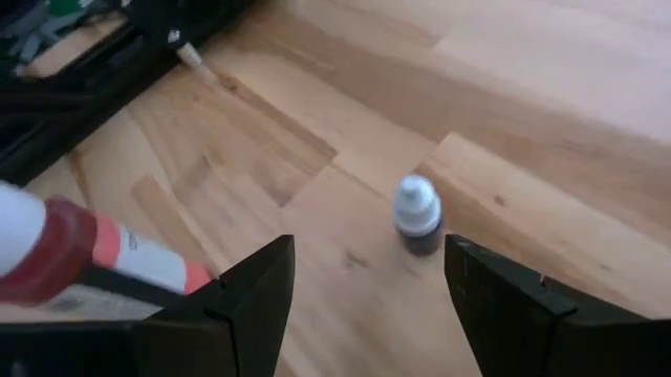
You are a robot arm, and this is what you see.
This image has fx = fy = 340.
Is the white-capped bottle near (x=417, y=216) within a radius of 0.3 inches around the gripper fingertips?
No.

